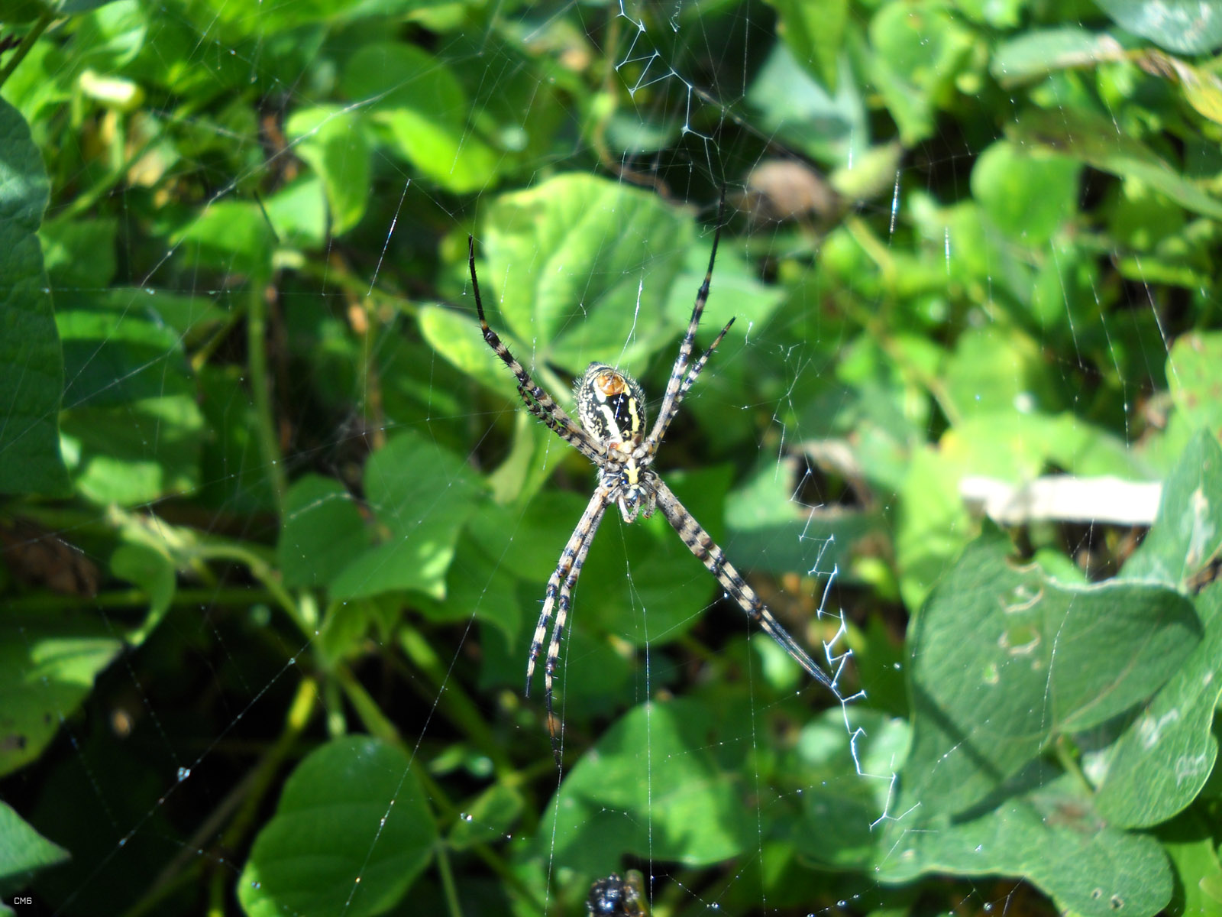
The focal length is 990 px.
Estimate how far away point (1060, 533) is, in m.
0.148
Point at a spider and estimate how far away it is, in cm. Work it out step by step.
Pixel: (623, 477)
Edge pixels: (467, 238), (560, 761)
Span in pixels = sqrt((560 - 467)^2 + (761 - 238)^2) = 531 px
Real span: about 7.9 cm
Depth = focal length * real span / span in pixels = 990 * 7.9 / 531 = 14.7 cm
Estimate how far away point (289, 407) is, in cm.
15.6
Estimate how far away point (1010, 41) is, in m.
0.152
